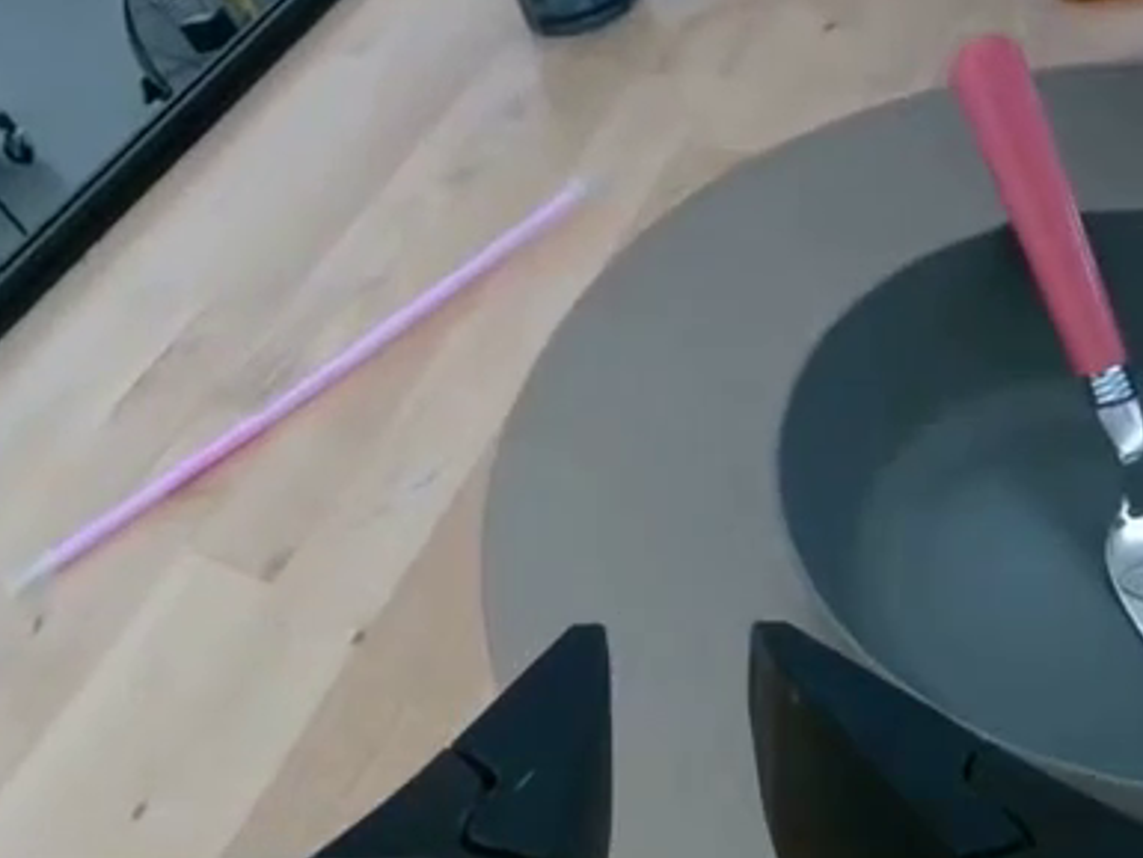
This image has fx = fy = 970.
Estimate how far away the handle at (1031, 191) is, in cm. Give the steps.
True size ≈ 9.3 cm
Edge pixels: (976, 39), (1096, 371)
Size in pixels = √((1096 - 976)² + (371 - 39)²) = 353 px
Distance = focal length × true size / size in pixels = 970 × 9.3 / 353 = 25.6 cm
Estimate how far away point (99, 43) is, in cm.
312.9
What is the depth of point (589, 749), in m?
0.08
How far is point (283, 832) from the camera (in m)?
0.28
